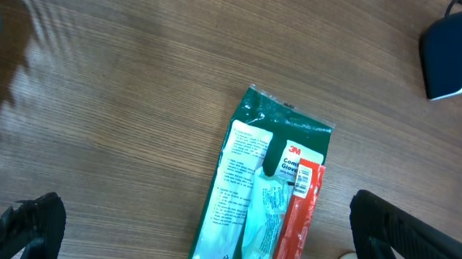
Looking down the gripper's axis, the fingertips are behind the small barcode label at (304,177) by 5.9 in.
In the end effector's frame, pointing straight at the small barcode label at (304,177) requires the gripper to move down.
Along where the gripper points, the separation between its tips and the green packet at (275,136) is 7.8 in.
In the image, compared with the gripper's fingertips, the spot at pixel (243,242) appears lower.
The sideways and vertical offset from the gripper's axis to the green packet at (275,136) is 2.9 in right and 3.5 in down.
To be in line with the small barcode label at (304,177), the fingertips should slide 3.8 in right.
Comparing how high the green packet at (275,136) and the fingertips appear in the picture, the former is higher.
